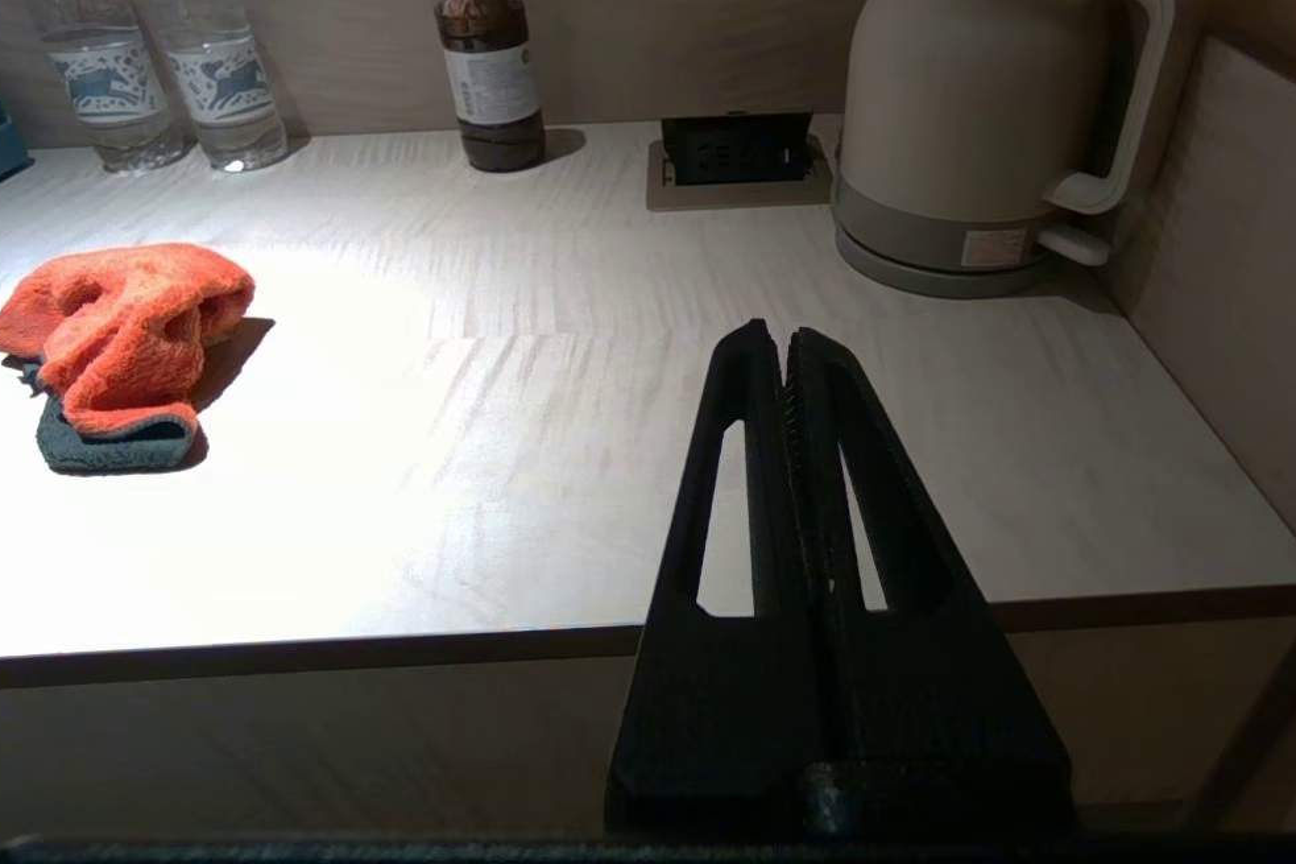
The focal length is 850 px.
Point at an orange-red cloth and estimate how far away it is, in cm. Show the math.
Position in the image: (117, 311)
Opposite edges: (0, 350), (229, 332)
Span in pixels = √((229 - 0)² + (350 - 332)²) = 230 px
Real span ≈ 12.2 cm
Distance from the camera = focal length · real span / span in pixels = 850 · 12.2 / 230 = 45.1 cm
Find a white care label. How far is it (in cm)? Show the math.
Position in the image: (492, 87)
Opposite edges: (452, 90), (532, 77)
Span in pixels = √((532 - 452)² + (90 - 77)²) = 81 px
Real span ≈ 5.9 cm
Distance from the camera = focal length · real span / span in pixels = 850 · 5.9 / 81 = 61.9 cm
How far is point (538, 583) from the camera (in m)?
0.34
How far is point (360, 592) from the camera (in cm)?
34.0
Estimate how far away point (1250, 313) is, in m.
0.37
